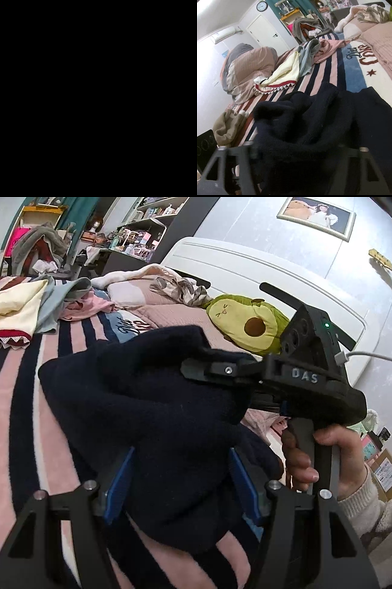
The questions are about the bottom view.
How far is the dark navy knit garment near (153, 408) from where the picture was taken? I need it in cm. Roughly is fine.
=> 13
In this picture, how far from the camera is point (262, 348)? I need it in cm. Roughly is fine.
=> 64
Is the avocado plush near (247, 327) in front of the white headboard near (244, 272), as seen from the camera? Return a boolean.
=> true
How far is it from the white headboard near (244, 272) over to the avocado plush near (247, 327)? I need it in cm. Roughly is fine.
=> 44
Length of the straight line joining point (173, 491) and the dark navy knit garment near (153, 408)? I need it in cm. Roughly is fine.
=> 6
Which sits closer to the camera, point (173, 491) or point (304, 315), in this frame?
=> point (173, 491)
